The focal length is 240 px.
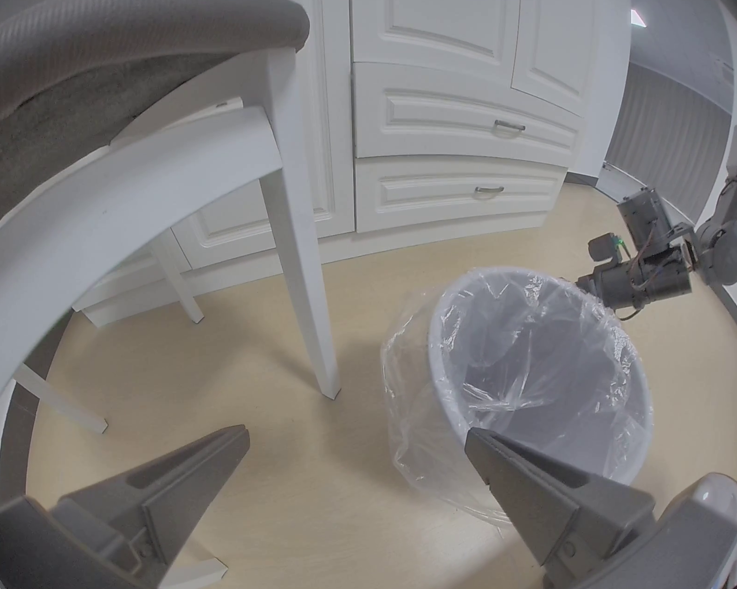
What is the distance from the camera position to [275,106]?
108 millimetres

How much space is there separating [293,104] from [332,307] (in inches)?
17.10

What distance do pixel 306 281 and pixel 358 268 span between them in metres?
0.429

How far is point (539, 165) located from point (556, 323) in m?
0.659

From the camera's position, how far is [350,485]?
0.906ft

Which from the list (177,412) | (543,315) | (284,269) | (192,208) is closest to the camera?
(192,208)

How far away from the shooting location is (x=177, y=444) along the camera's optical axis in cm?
28.5

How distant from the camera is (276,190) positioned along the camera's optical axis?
144mm

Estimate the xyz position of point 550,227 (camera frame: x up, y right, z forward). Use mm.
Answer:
(296, 776, 874)

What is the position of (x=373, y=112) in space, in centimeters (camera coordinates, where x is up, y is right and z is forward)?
(34.8, 1.3, 39.9)

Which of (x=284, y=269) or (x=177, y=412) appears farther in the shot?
(x=177, y=412)

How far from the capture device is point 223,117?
0.287ft

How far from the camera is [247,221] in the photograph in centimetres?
46.7

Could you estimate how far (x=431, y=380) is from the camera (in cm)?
15.9

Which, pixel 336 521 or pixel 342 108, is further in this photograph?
pixel 342 108

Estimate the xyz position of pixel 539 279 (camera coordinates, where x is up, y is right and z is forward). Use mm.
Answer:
(19, 188, 234)

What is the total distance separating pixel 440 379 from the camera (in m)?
0.154

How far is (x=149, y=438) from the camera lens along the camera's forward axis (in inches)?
11.11

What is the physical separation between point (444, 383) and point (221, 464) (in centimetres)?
13.5

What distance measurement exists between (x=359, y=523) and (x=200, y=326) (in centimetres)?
50.3

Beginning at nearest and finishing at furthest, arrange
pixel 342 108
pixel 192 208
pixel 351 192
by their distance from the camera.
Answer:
pixel 192 208 → pixel 342 108 → pixel 351 192

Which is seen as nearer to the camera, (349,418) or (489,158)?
(349,418)

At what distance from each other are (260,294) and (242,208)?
0.681ft
